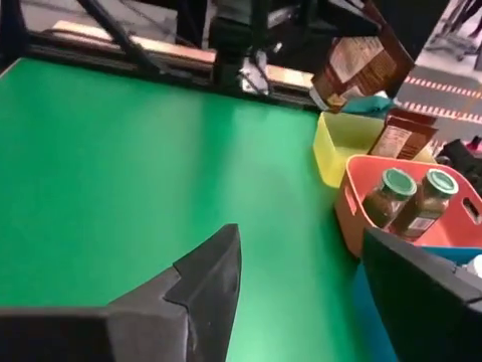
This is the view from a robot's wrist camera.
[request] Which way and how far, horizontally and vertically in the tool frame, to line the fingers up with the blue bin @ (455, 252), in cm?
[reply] Right 21.7 cm, down 16.7 cm
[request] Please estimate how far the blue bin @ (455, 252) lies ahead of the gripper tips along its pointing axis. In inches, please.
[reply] 9.9 in
